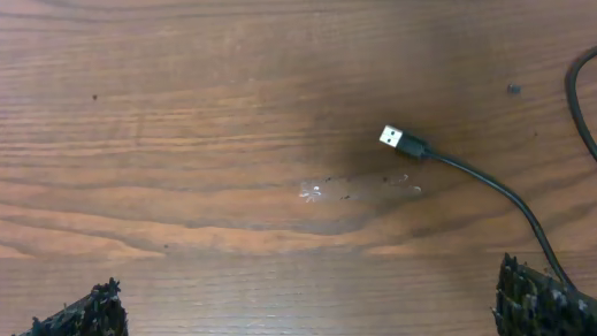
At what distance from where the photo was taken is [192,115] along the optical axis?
11.41 inches

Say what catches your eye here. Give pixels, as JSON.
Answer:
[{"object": "black USB cable", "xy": [412, 146]}]

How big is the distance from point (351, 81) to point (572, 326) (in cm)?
23.7

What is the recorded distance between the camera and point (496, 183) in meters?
0.248

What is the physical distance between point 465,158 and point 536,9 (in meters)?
0.133

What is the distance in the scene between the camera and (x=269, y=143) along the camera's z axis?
0.276 m

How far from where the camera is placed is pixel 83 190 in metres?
0.283

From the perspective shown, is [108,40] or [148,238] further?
[108,40]

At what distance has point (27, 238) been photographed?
277mm

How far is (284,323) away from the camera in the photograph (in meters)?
0.241

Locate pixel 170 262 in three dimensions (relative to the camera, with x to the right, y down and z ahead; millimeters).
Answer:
(-89, 67, 260)

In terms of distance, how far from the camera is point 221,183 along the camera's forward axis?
0.892 feet

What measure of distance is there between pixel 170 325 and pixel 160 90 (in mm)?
177

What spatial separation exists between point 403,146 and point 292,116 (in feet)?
0.273

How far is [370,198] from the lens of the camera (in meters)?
0.257

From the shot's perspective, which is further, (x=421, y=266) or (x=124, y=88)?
(x=124, y=88)

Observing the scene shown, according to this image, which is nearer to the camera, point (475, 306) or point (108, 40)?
point (475, 306)

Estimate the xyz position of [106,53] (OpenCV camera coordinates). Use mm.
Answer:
(-162, -97, 315)
